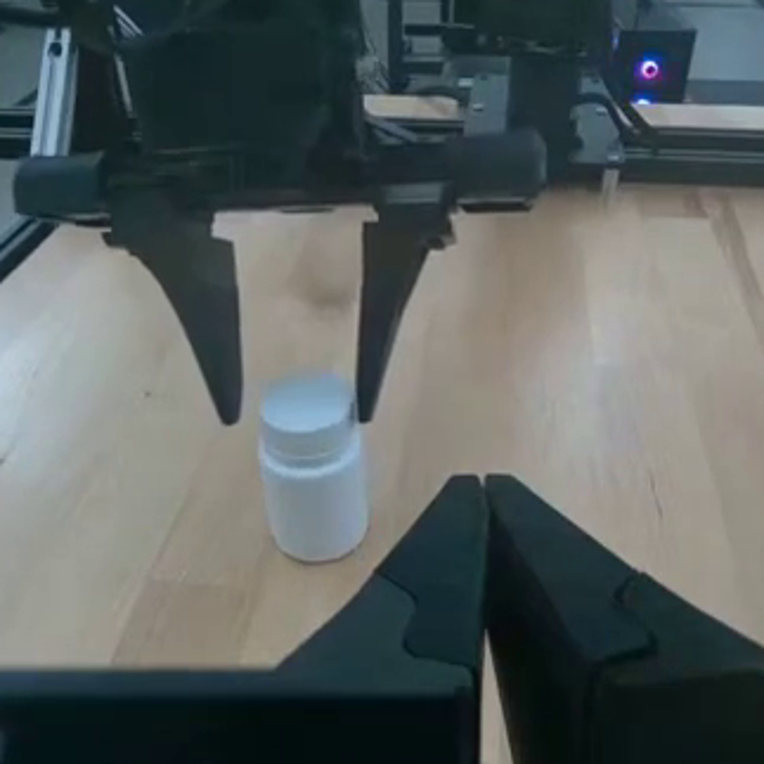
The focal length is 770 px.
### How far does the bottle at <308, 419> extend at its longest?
3.0in

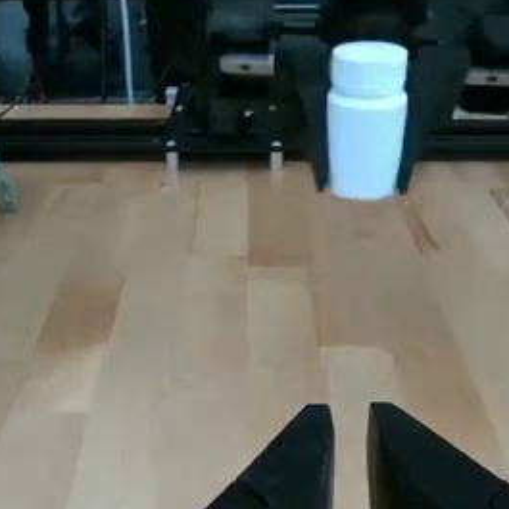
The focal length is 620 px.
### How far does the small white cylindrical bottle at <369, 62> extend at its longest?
2.9in

